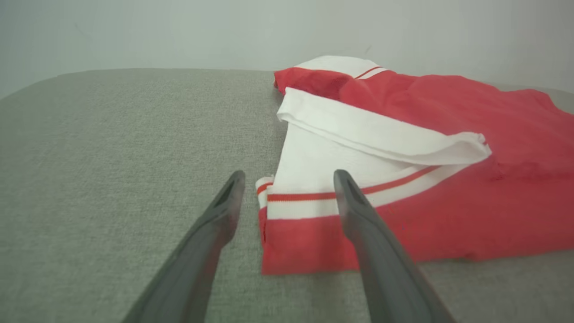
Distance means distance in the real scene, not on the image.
Q: Give an estimate of the distance between point (411, 172) and point (275, 131). Tell me briefly.
A: Best guess: 11.0 cm.
Q: Determine whether point (411, 172) is positioned at a distance of less than 10 cm from the camera. Answer yes or no.
A: No
Q: Identify the one closer to the camera: point (253, 195) or point (292, 23). Answer in a sentence.
A: Point (253, 195) is closest.
Q: How far away from the viewer does point (508, 268) sit? Tell me briefly.
A: Estimated at 12.1 cm.
Q: At what distance from the camera does point (95, 168) appear? Answer in a sentence.
A: It's roughly 15.2 cm from the lens.
Q: Where along the depth axis is point (275, 131), counting from the camera? Tell me briefly.
A: 18.9 cm.
Q: If I'm looking through this camera, how far away is point (489, 47)? Answer in a sentence.
A: I'd estimate 48.9 cm.
